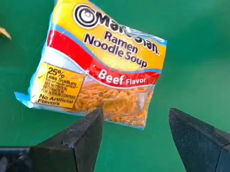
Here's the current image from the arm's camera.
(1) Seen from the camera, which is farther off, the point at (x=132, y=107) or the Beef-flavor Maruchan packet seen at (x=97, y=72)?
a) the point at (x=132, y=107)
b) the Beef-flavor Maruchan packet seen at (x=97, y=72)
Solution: a
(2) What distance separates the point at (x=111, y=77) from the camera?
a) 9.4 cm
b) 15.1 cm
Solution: b
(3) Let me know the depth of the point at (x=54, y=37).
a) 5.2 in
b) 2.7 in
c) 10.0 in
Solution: a
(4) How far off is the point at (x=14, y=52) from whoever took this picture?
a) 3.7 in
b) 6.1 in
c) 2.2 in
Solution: b
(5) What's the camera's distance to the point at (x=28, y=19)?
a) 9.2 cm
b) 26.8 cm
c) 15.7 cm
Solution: c
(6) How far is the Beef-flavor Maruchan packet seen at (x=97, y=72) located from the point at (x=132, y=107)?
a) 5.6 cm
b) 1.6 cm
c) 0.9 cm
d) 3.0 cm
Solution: a
